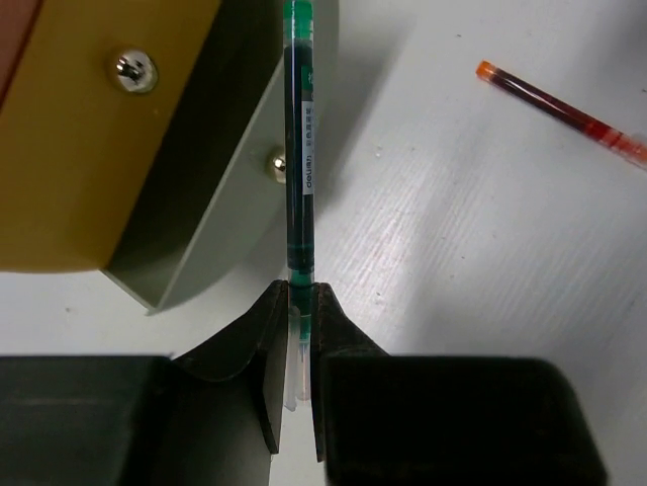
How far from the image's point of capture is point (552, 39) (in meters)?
0.246

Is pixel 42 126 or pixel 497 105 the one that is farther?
pixel 497 105

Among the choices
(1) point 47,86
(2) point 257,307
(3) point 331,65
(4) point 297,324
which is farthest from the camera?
(3) point 331,65

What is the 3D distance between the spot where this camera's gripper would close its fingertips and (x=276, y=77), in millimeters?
123

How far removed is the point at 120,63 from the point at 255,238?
0.127m

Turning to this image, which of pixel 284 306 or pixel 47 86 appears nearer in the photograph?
pixel 284 306

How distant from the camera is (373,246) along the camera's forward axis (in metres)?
0.276

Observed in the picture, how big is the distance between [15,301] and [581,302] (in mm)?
499

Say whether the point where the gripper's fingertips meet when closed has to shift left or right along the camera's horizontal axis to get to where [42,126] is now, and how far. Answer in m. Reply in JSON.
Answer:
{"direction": "left", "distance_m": 0.114}

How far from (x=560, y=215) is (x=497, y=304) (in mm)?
65

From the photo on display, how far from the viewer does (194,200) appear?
10.90 inches

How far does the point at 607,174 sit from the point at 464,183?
79mm

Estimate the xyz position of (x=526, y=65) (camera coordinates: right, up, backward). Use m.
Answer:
(0.134, 0.116, -0.250)

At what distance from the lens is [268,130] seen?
0.737ft

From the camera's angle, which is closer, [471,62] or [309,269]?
[309,269]

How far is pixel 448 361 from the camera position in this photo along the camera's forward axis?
3.4 centimetres

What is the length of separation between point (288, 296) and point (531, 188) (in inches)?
7.36

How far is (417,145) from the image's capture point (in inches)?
10.68

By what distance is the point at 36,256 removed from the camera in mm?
195

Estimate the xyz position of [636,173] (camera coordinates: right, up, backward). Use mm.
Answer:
(183, 42, -225)

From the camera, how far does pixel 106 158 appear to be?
0.664 ft

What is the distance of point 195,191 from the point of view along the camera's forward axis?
0.909 ft

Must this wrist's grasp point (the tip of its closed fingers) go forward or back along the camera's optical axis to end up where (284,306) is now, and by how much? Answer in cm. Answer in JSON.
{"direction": "back", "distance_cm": 3.1}

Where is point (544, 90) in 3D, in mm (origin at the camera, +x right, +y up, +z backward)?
(143, 97, -245)

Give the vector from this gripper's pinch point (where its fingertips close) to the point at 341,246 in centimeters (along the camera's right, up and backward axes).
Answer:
(2.3, 1.7, -13.5)

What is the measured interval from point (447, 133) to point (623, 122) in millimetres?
98

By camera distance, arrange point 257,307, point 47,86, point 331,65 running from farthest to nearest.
point 331,65 > point 47,86 > point 257,307
